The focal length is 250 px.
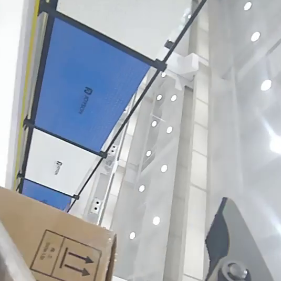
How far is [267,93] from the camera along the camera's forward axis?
32.754 feet

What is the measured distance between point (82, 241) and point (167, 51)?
2314 millimetres

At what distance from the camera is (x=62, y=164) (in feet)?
12.098

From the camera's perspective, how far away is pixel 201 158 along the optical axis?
10.523 metres

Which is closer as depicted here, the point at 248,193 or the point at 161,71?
the point at 161,71

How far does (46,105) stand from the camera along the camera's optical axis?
2.927m

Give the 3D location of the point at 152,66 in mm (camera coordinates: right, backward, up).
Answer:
(98, -2441, 651)

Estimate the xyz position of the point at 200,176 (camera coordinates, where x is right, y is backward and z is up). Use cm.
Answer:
(228.2, -1009.7, -141.9)

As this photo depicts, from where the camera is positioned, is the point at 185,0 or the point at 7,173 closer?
the point at 185,0

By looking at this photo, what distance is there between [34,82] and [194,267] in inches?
306.95

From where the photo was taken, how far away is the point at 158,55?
236.7 centimetres

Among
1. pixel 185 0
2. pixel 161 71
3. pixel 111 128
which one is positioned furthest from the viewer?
pixel 111 128

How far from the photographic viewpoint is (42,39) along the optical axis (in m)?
2.399

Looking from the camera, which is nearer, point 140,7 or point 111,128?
point 140,7

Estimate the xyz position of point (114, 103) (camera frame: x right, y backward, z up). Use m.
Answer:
(-0.275, -2.785, 0.388)

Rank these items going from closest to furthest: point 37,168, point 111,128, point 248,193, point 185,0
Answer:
point 185,0 → point 111,128 → point 37,168 → point 248,193

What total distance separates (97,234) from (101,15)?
2283 millimetres

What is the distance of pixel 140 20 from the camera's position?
218.1 centimetres

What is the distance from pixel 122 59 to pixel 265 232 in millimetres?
7448

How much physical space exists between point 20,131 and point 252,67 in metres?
10.107

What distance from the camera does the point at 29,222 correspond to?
0.577ft

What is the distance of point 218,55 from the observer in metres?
12.400

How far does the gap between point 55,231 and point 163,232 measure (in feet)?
31.148
